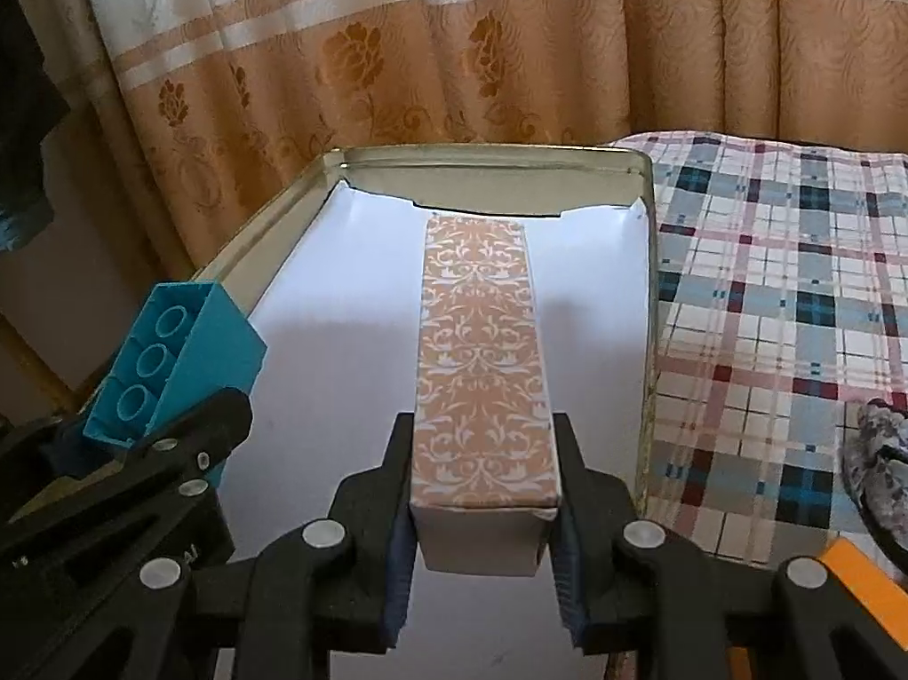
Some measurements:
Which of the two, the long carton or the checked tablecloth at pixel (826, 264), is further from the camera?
the checked tablecloth
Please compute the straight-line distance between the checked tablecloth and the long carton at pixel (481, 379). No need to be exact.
24cm
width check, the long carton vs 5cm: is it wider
no
